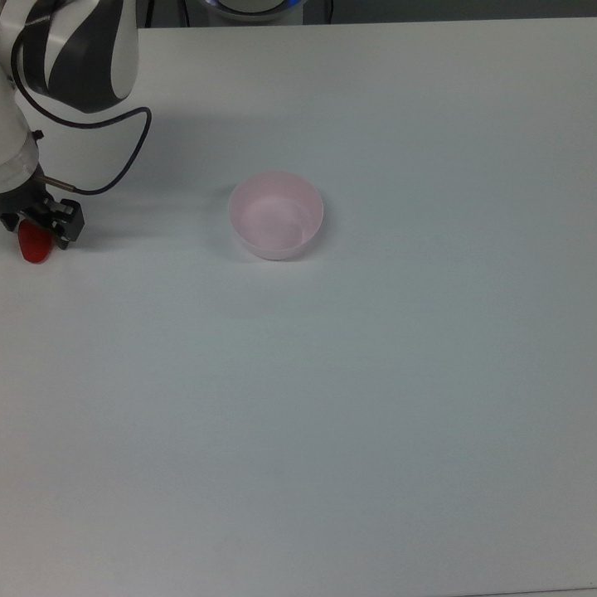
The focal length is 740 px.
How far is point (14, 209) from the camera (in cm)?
80.1
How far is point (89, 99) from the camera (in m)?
0.69
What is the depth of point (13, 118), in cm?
69.0
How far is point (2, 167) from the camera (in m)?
0.72
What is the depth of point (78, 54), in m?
0.66
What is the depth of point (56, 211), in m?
0.84
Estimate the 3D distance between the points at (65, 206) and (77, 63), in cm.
21.6
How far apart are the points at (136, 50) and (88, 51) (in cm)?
5.7
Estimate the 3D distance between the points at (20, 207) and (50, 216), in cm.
7.1
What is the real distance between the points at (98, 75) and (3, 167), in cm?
13.7
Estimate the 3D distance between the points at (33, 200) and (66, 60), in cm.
19.5
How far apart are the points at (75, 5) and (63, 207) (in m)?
0.24
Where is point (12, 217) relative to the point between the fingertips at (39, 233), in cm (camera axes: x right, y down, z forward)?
-3.0, -1.9, -1.2
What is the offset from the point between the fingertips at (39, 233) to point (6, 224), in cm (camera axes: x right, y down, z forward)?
-3.3, -0.9, -2.2
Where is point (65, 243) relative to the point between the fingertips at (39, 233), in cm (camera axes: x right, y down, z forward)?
3.8, 1.4, -1.7
